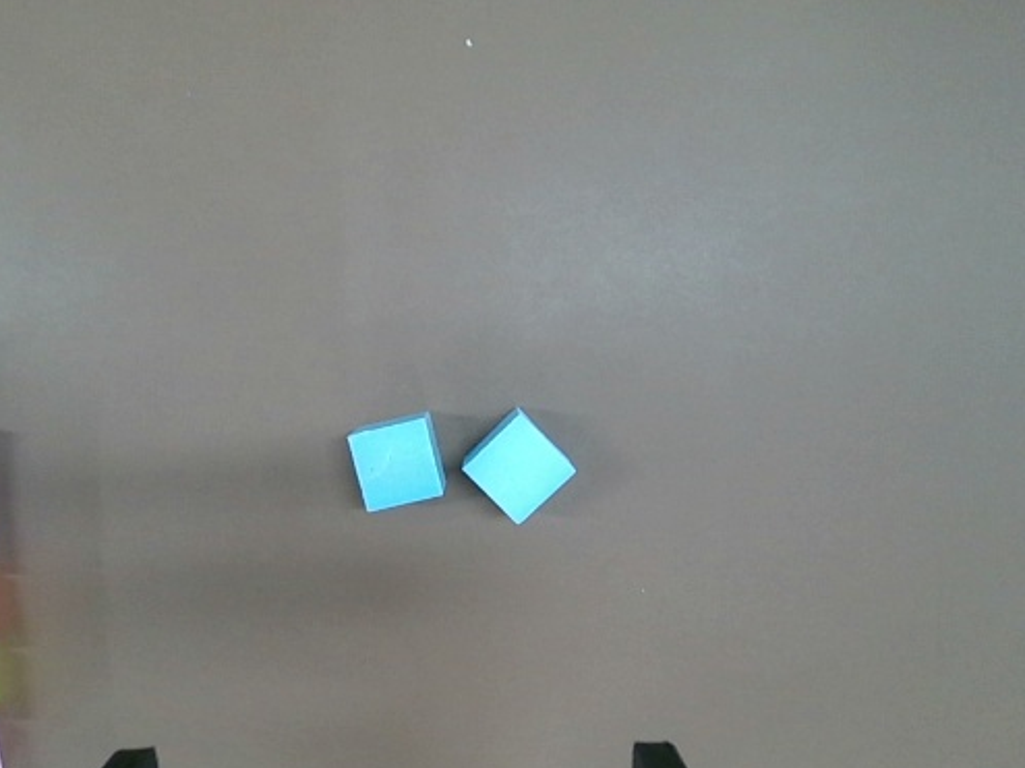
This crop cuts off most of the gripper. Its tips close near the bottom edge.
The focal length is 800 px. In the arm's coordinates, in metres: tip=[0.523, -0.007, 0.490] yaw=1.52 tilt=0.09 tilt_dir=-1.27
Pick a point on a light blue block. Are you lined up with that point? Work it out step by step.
Light blue block: pixel (516, 464)
Going straight down, the gripper lands at: (477, 461)
Offset right in the image ≈ 0.029 m
Offset up in the image ≈ -0.003 m
Image right, in the arm's axes = (cos(yaw), sin(yaw)) = (cos(1.52), sin(1.52)) = (0.051, 0.999)
Image up, in the arm's axes = (-sin(yaw), cos(yaw)) = (-0.999, 0.051)
Move = offset right * image right + offset up * image up = 0.029 * (0.051, 0.999) + (-0.003) * (-0.999, 0.051) = (0.004, 0.029) m
New position = tip + move = (0.523, -0.007) + (0.004, 0.029) = (0.527, 0.022) m
Distance to move = sqrt(0.004^2 + 0.029^2) = 0.029 m
Lined up (within 0.02 m)? 0.029 >= 0.02, so no
